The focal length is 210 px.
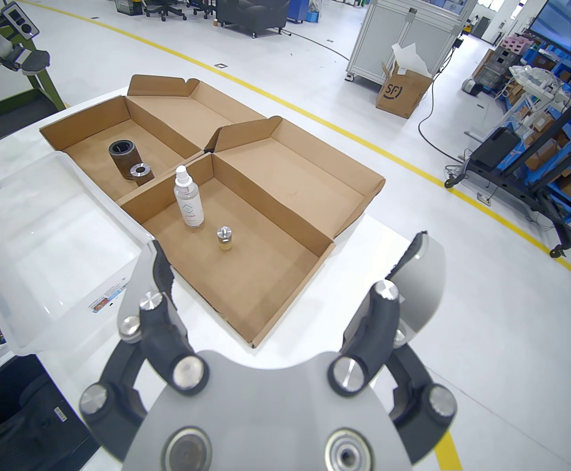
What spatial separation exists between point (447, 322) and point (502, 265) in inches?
28.81

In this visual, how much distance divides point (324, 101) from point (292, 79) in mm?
541

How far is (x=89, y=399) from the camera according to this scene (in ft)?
0.198

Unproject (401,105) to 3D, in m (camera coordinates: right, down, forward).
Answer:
(1.332, -1.309, 2.198)

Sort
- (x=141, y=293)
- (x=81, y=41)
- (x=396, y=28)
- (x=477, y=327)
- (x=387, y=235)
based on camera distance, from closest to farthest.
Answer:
(x=141, y=293)
(x=387, y=235)
(x=477, y=327)
(x=396, y=28)
(x=81, y=41)

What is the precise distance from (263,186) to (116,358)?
0.378 metres

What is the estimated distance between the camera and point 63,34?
2561 millimetres

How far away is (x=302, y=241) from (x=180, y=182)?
9.66 inches

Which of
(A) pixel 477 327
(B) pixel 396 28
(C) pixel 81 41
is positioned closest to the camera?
(A) pixel 477 327

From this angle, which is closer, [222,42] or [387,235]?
[387,235]

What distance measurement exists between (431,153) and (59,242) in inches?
99.83

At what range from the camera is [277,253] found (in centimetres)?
42.0

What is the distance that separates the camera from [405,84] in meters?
2.041

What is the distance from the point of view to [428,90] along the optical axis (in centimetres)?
287.0

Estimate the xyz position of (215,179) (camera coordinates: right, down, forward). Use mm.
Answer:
(-148, -111, 501)

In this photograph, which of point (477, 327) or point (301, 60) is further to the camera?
point (301, 60)

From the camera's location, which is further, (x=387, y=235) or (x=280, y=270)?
(x=387, y=235)

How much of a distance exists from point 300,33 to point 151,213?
4559 mm

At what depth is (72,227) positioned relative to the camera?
0.392 m

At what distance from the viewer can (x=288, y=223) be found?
16.95 inches

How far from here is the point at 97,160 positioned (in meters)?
0.485

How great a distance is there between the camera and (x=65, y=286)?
0.337 metres

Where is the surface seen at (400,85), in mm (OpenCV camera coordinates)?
(1256, -1442, 2060)
